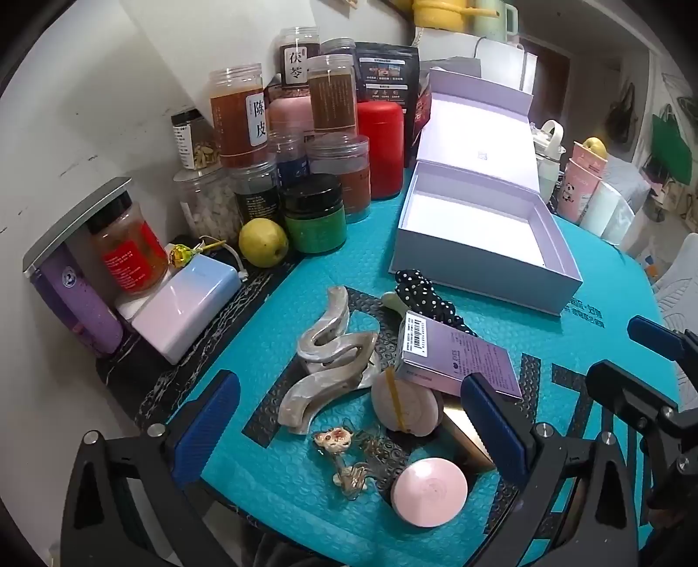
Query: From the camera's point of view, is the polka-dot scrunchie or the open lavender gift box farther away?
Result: the open lavender gift box
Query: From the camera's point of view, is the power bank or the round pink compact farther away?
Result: the power bank
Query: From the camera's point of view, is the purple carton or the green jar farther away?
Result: the green jar
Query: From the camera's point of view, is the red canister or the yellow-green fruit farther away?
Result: the red canister
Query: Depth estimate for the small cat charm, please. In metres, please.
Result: 0.149 metres
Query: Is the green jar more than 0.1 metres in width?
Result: no
